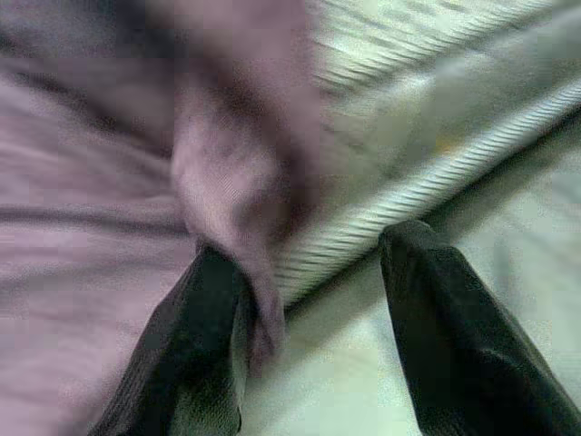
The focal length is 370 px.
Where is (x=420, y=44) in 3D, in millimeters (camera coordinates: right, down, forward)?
(61, -80, 172)

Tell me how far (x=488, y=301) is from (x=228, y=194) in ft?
0.18

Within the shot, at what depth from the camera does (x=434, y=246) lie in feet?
0.26

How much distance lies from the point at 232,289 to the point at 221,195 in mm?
21

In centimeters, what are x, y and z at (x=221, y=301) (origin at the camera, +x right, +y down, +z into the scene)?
(-1.2, 1.5, 6.6)

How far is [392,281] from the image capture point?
0.09 metres

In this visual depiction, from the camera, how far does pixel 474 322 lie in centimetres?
6.1

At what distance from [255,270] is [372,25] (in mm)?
138

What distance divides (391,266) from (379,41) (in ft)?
0.37

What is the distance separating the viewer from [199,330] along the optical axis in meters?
0.06

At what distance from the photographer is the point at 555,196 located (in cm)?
83.1

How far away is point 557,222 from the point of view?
81.6 cm

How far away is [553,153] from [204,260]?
39.70 inches

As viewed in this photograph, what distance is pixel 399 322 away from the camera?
8.7cm

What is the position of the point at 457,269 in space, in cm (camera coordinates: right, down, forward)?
(3.3, 1.0, 7.2)

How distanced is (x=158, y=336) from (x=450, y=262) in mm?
57

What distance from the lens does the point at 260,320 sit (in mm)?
82

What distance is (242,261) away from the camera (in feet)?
0.24
